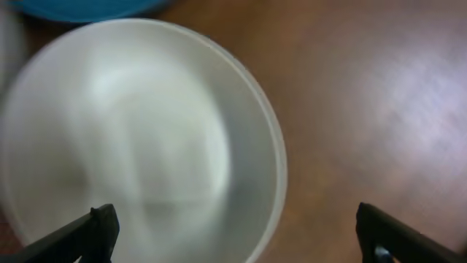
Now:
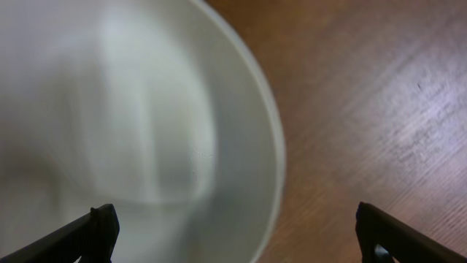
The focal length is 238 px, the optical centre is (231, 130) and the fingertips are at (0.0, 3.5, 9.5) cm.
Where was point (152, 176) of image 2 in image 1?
[176, 178]
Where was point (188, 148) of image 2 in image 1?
[204, 151]
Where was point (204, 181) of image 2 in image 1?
[222, 178]
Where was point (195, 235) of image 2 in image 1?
[219, 225]
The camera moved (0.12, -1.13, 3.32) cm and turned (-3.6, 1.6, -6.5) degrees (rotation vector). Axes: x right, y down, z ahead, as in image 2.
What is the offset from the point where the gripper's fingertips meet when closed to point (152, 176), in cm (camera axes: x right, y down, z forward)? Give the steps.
Match in image 1: (176, 178)
Lens distortion: small
Corrected for the turn = (176, 178) rotated by (3.6, -1.6, 6.5) degrees = (165, 156)
Disparity in y = 156 - 176 = -20 px
Pixels from centre = 156 - 130 = 26 px
Depth = (focal length · move down - pixels from centre · move ahead) / disparity = (238 · (-1.13) - 26 · 3.32) / (-20) = (-268.94 - 86.32) / (-20) = -355.26 / (-20) = 17.8 cm
Right of the camera = (x - centre x) · depth / focal length = (152 - 231) · 17.8 / 238 = -5.9 cm
Down from the camera = (y - centre y) · depth / focal length = (176 - 130) · 17.8 / 238 = 3.4 cm
From the fingertips = (right, down, depth) - fingertips = (-5.9, 3.4, 17.8) - (0.0, 3.5, 9.5) = (-5.9, -0.1, 8.3) cm
Would the fingertips close on that exact spot? no
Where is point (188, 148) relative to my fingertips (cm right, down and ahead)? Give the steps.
Match in image 1: (204, 151)
Lens distortion: small, but the shift is too small to rely on once the turn is undone
Depth by eye ≈ 17.2 cm
Right of the camera = (x - centre x) · depth / focal length = (188 - 231) · 17.2 / 238 = -3.1 cm
Down from the camera = (y - centre y) · depth / focal length = (148 - 130) · 17.2 / 238 = 1.3 cm
From the fingertips = (right, down, depth) - fingertips = (-3.1, 1.3, 17.2) - (0.0, 3.5, 9.5) = (-3.1, -2.2, 7.7) cm
Would the fingertips close on that exact spot? no
